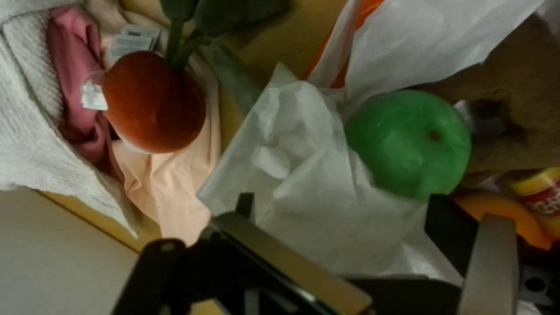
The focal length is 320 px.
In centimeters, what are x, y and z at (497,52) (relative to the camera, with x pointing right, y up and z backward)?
(13.4, 6.6, -19.9)

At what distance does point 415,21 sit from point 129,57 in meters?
0.195

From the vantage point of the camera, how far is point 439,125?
17.2cm

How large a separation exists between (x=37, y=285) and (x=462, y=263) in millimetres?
425

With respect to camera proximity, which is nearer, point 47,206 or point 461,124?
point 461,124

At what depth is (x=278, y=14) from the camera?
0.268 m

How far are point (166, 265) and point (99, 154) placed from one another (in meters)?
0.270

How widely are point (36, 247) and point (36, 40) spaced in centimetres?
25.5

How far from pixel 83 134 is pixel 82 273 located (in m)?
0.185

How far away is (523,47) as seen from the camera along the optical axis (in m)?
0.194

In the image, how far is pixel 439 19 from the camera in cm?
18.1

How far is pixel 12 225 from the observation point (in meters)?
0.394

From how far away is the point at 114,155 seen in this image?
0.322 metres

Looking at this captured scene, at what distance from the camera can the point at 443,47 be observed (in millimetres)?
187

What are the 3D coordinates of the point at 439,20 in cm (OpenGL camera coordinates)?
(8.9, 7.8, -18.1)

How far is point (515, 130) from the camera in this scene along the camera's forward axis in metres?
0.211

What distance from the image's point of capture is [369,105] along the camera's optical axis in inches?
7.44

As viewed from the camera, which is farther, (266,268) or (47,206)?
(47,206)

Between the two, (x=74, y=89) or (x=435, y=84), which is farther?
(x=74, y=89)

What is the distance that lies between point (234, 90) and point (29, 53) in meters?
0.169

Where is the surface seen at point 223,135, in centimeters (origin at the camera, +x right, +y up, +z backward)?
(-5.9, 2.4, -32.7)

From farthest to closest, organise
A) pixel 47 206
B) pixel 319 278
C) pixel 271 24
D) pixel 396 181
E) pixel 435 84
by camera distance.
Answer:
pixel 47 206 → pixel 271 24 → pixel 435 84 → pixel 396 181 → pixel 319 278

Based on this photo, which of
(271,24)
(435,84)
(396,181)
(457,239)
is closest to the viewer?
(457,239)
